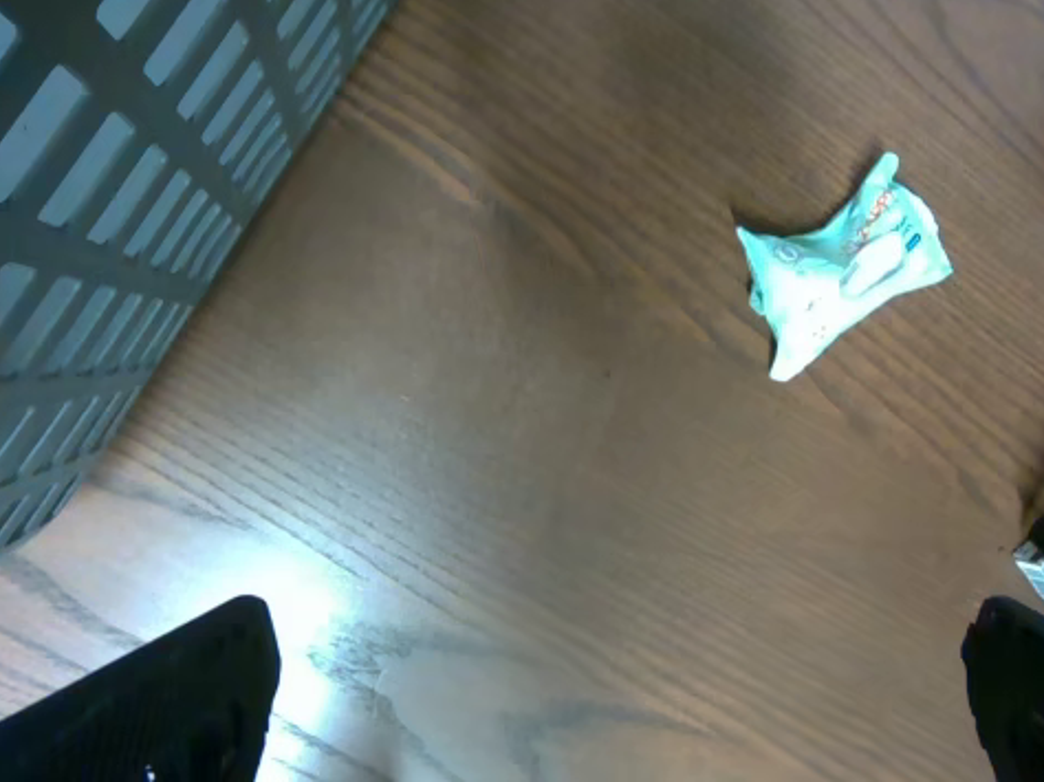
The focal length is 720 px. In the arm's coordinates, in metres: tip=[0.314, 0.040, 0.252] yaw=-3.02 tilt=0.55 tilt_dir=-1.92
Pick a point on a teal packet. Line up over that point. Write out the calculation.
Teal packet: pixel (833, 272)
Spot straight below the gripper: (468, 471)
Error right in the picture ≈ 0.176 m
Error up in the picture ≈ 0.100 m
Picture right, in the arm's axes = (cos(yaw), sin(yaw)) = (cos(-3.02), sin(-3.02)) = (-0.993, -0.121)
Picture up, in the arm's axes = (-sin(yaw), cos(yaw)) = (0.121, -0.993)
Move = error right · picture right + error up · picture up = 0.176 · (-0.993, -0.121) + 0.100 · (0.121, -0.993) = (-0.163, -0.121) m
Goal = tip + move = (0.314, 0.040) + (-0.163, -0.121) = (0.151, -0.081) m
Distance to move = √((-0.163)² + (-0.121)²) = 0.203 m
Lined up before the move (within 0.02 m)? 0.203 ≥ 0.02, so no
